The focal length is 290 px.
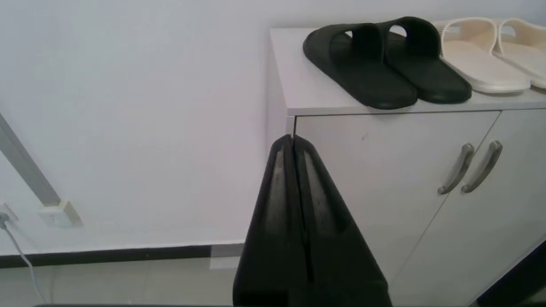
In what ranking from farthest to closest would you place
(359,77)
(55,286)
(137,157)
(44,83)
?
(55,286) > (137,157) > (44,83) > (359,77)

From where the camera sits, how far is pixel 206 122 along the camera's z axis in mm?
551

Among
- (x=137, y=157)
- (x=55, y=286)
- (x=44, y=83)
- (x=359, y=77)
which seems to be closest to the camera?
(x=359, y=77)

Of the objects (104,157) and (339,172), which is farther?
(104,157)

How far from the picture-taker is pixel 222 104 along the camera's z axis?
0.53 metres

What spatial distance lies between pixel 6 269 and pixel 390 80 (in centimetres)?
105.5

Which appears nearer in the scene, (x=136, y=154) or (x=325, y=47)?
(x=325, y=47)

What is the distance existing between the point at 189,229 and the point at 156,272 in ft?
0.58

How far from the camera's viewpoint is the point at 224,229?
2.502 feet

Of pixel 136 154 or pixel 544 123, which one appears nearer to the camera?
pixel 544 123

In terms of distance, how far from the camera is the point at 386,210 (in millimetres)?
395

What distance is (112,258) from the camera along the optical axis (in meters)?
0.78

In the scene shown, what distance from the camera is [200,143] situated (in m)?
0.58

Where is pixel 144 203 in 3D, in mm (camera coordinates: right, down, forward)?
(-306, 119, 670)

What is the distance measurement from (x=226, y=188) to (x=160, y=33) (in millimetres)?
353

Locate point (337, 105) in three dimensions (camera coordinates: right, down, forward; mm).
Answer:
(60, -45, 273)

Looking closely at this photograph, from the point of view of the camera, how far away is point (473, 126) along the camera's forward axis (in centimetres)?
31.5

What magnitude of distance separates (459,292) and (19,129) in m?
0.95

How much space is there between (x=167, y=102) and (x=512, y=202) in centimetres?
57.1

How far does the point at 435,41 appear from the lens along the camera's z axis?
0.34 m

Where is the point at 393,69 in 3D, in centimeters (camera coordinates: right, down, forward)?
(13.3, -9.3, 32.1)

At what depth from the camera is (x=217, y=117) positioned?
0.55 m

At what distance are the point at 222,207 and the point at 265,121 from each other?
268mm
